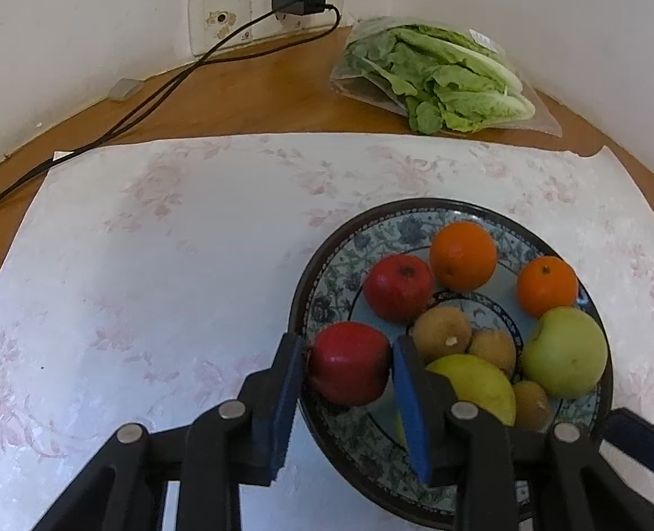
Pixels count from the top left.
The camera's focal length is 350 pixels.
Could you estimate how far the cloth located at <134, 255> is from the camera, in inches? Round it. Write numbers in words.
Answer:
seven inches
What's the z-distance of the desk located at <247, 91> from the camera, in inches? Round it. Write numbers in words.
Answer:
twelve inches
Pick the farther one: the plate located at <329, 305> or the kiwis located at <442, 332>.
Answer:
the plate
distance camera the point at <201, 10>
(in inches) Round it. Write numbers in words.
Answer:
twelve inches
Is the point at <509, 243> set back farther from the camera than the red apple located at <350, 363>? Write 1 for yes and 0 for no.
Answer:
1
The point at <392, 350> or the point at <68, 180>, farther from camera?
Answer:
the point at <68, 180>
